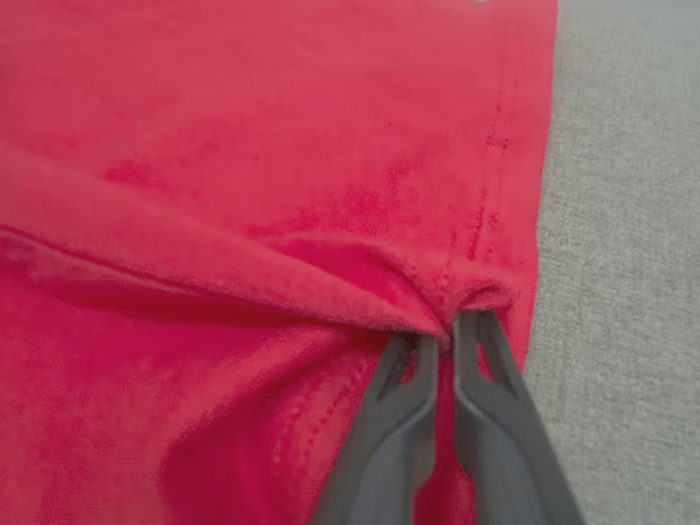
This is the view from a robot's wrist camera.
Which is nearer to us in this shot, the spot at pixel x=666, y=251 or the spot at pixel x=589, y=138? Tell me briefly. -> The spot at pixel x=666, y=251 is in front.
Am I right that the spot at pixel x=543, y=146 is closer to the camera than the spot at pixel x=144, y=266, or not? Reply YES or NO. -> NO
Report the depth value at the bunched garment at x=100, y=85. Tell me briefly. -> Around 162 millimeters.
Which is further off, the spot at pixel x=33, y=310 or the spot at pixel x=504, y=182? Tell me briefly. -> the spot at pixel x=504, y=182
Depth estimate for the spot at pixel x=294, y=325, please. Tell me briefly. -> Maybe 117 millimeters.
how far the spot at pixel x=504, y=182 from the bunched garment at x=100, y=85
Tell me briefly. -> Roughly 110 millimeters in a straight line.
